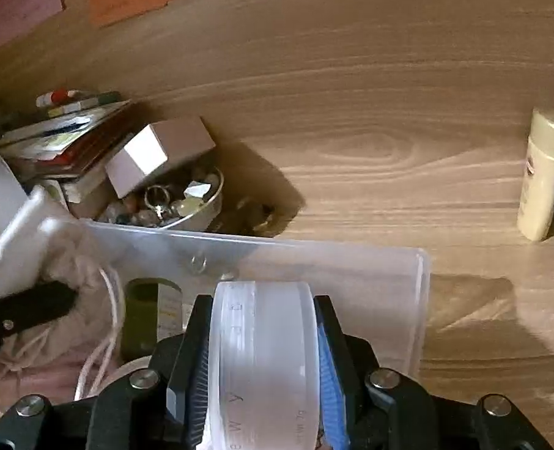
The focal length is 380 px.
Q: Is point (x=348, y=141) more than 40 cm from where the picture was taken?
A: No
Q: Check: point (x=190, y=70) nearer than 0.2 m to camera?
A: No
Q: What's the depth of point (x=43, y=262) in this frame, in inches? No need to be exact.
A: About 6 in
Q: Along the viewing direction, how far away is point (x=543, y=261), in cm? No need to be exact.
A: About 24 cm
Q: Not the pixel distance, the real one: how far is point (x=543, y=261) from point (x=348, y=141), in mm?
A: About 189 mm
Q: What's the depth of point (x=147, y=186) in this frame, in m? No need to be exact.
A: About 0.31 m
